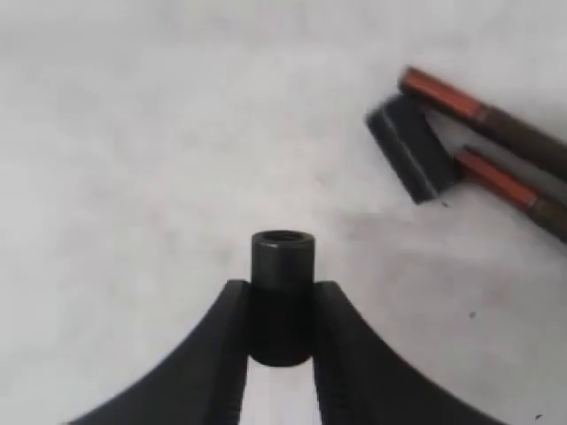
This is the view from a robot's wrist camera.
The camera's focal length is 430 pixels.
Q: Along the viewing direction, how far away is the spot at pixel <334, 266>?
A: 16.3 cm
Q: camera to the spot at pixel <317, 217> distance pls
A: 16.4 cm
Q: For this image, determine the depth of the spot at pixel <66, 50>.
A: 19.6 cm
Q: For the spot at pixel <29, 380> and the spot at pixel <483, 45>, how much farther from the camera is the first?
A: 6.3 cm
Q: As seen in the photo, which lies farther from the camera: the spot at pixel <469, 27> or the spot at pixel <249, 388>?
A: the spot at pixel <249, 388>
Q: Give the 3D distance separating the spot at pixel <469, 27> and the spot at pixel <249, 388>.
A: 15.6 cm
